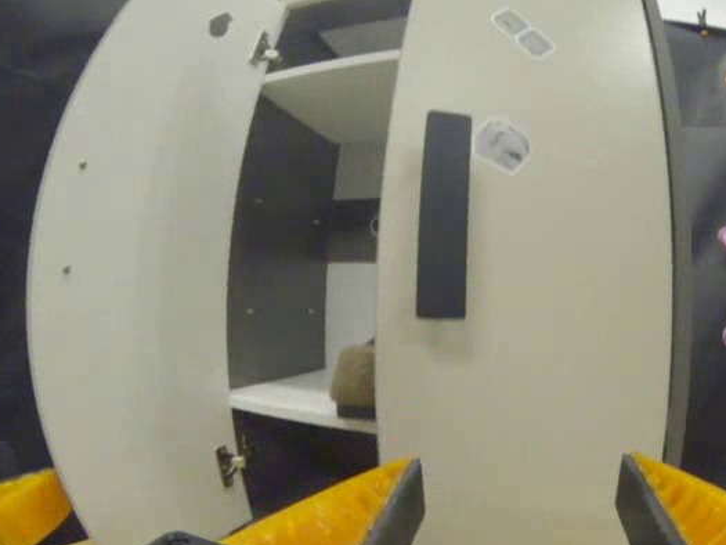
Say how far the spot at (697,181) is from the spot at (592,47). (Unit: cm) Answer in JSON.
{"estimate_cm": 60.1}

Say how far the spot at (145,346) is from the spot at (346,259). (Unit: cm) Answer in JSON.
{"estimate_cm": 41.5}

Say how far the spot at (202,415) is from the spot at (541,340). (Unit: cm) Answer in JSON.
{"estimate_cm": 38.1}

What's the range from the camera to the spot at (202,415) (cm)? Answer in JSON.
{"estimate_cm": 46.4}

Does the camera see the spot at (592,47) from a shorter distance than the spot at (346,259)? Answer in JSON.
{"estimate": true}

